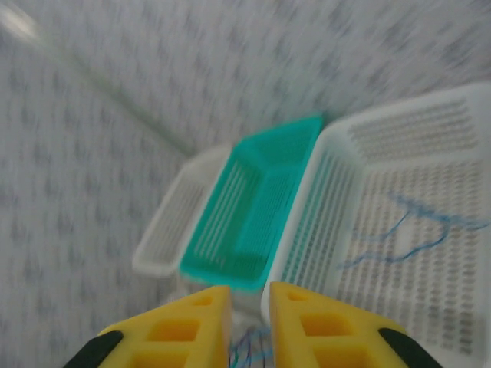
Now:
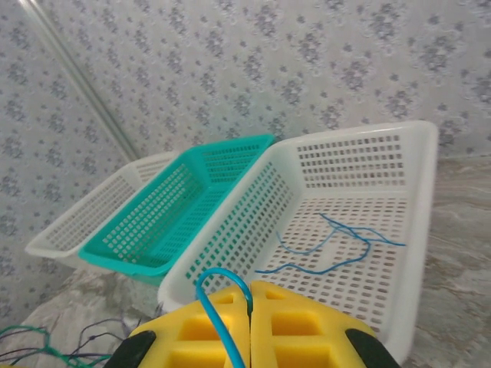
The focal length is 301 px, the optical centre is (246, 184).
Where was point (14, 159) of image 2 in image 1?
[96, 191]
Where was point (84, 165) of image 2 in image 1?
[151, 176]
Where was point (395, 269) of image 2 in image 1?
[478, 248]
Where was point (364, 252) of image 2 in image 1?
[442, 232]
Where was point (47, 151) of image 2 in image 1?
[118, 176]
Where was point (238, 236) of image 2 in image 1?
[314, 232]
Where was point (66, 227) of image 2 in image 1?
[155, 235]
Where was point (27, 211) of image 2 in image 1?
[122, 232]
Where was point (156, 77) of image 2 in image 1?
[189, 82]
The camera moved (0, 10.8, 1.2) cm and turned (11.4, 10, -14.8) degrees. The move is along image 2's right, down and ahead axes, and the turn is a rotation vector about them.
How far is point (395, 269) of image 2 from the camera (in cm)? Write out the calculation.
In image 1: (478, 248)
Lens distortion: small
With the camera's turn undone = (478, 248) rotated by (-11.4, -10, 14.8) degrees = (388, 354)
Shift in y = 354 - 269 = 85 px
Pixels from centre = 354 - 184 = 170 px
Depth = (focal length * move down - pixels from centre * move ahead) / shift = (301 * 10.8 - 170 * 1.2) / 85 = (3250.8 - 204) / 85 = 3046.8 / 85 = 35.8 cm
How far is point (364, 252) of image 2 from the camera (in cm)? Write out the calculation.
In image 1: (442, 232)
Lens distortion: small
With the camera's turn undone = (442, 232) rotated by (-11.4, -10, 14.8) degrees = (359, 330)
Shift in y = 330 - 252 = 78 px
Pixels from centre = 330 - 184 = 146 px
Depth = (focal length * move down - pixels from centre * move ahead) / shift = (301 * 10.8 - 146 * 1.2) / 78 = (3250.8 - 175.2) / 78 = 3075.6 / 78 = 39.4 cm
